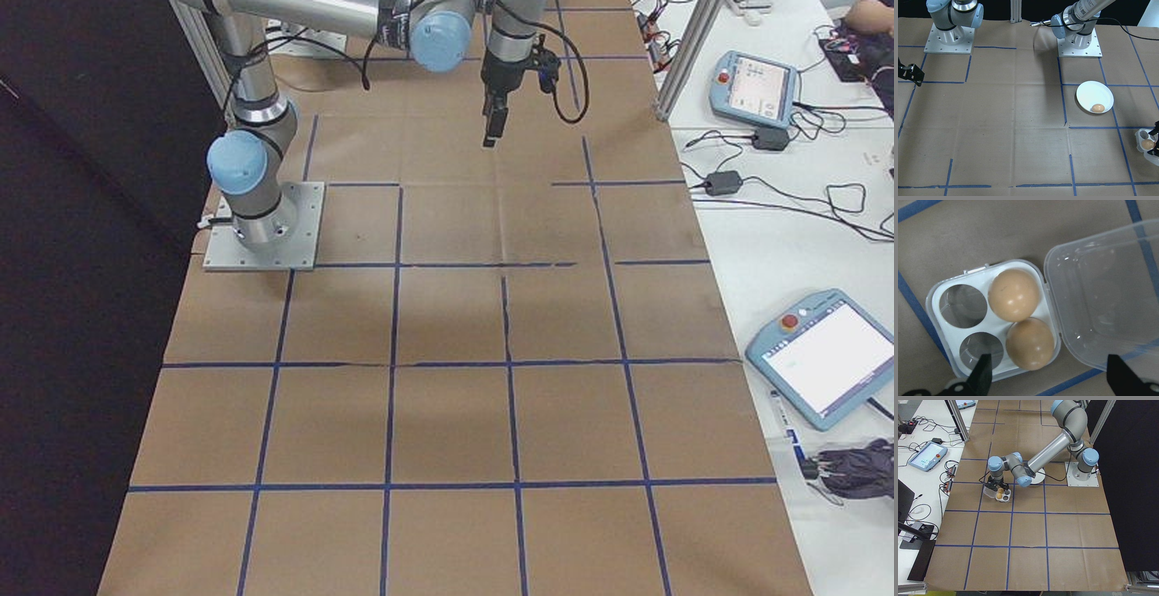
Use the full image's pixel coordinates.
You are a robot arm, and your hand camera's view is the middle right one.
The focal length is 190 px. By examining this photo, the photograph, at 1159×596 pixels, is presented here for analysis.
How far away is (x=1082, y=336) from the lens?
21.4 centimetres

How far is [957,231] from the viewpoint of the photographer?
7.13 inches

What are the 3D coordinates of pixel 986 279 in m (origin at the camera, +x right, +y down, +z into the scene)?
(-0.037, -0.016, 0.159)

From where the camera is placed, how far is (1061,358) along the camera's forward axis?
21.8cm

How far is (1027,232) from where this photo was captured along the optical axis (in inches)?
7.34

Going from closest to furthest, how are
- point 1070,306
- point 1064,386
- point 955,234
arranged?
point 955,234
point 1070,306
point 1064,386

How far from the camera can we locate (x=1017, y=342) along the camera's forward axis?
0.150 meters

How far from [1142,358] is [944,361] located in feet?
0.756

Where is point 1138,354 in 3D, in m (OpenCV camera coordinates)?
(0.129, 0.068, 0.225)

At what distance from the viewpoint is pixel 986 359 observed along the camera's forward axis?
13.2cm

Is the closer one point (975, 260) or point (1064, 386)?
point (975, 260)

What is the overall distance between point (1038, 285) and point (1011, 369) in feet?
0.281

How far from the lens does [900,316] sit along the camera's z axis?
194mm

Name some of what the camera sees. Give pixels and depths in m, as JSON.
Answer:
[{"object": "carton", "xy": [996, 323], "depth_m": 0.170}]

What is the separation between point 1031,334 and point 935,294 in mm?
89

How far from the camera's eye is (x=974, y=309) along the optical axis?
19.5cm

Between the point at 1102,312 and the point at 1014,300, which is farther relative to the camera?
the point at 1102,312

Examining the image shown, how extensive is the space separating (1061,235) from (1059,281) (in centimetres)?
4.6
